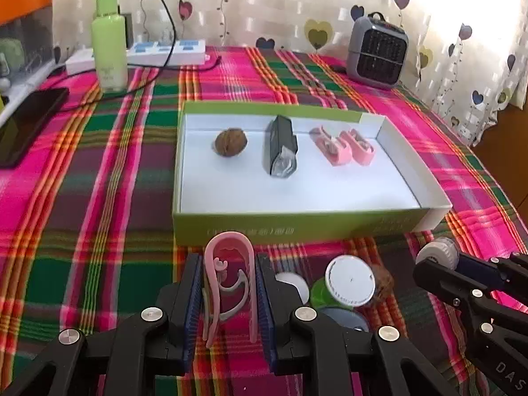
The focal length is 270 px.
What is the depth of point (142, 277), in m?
0.171
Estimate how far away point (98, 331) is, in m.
0.141
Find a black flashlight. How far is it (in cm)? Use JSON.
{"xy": [279, 151], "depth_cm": 22.6}
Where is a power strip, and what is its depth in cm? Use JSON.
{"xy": [162, 50], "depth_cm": 41.5}
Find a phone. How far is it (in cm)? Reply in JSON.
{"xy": [22, 126], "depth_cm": 26.7}
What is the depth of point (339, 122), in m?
0.289
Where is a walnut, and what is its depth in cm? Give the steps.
Position in the image: (229, 141)
Opposite edges: (214, 142), (247, 142)
Apparent size = 247 - 214 = 33 px
Actual size: about 3.0 cm
Depth = focal length * actual size / apparent size = 270 * 3.0 / 33 = 24.5 cm
